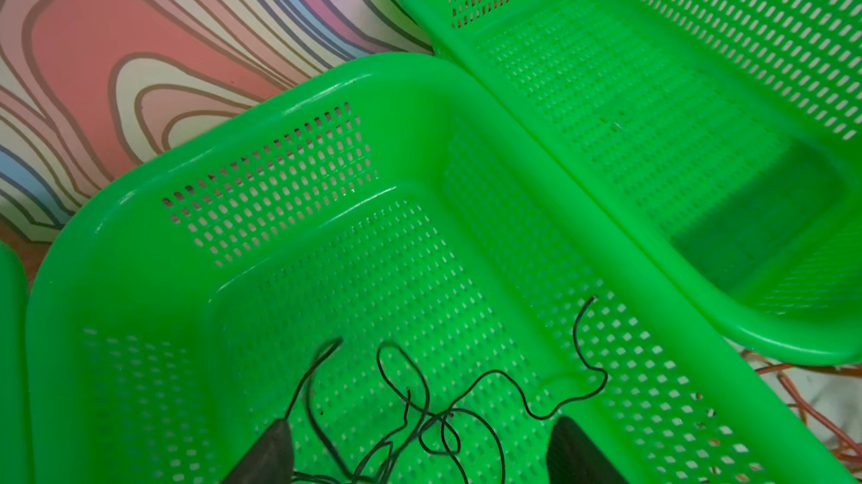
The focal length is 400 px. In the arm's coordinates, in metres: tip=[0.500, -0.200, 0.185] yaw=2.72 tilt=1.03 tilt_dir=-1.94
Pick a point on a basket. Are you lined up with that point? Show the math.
Basket: pixel (739, 76)
Spot straight below the gripper: (438, 470)
Offset right in the picture ≈ 0.267 m
Offset up in the picture ≈ 0.268 m
Picture right, in the arm's axes = (cos(yaw), sin(yaw)) = (cos(2.72), sin(2.72)) = (-0.912, 0.409)
Picture up, in the arm's axes = (-sin(yaw), cos(yaw)) = (-0.409, -0.912)
Move = offset right * picture right + offset up * picture up = 0.267 * (-0.912, 0.409) + 0.268 * (-0.409, -0.912) = (-0.353, -0.135) m
Goal = tip + move = (0.500, -0.200) + (-0.353, -0.135) = (0.147, -0.335) m
Distance to move = sqrt((-0.353)^2 + (-0.135)^2) = 0.378 m
Lined up (within 0.02 m)? 0.378 >= 0.02, so no
